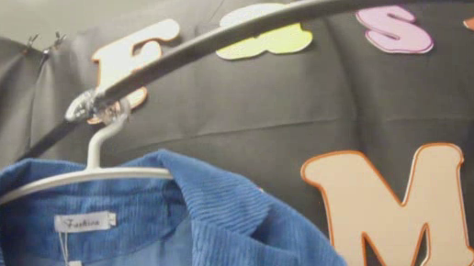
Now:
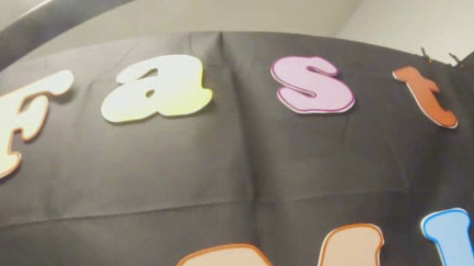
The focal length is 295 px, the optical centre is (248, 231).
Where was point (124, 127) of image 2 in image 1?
[238, 63]
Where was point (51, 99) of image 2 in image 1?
[162, 44]
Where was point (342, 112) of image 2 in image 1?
[423, 53]
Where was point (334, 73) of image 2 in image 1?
[413, 20]
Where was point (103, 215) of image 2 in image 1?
[234, 131]
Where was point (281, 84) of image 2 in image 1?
[368, 28]
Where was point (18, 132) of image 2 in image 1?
[138, 71]
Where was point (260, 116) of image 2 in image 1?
[354, 53]
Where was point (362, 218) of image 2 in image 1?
[445, 139]
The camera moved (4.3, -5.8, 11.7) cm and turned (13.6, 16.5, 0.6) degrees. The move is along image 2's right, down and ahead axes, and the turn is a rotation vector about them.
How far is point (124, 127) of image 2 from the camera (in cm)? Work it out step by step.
Same point in image 1: (238, 63)
Lens distortion: too large to triangulate
Depth by eye ≈ 49.5 cm
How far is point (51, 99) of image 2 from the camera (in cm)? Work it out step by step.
Same point in image 1: (162, 44)
Lens distortion: too large to triangulate
Depth by eye ≈ 49.2 cm
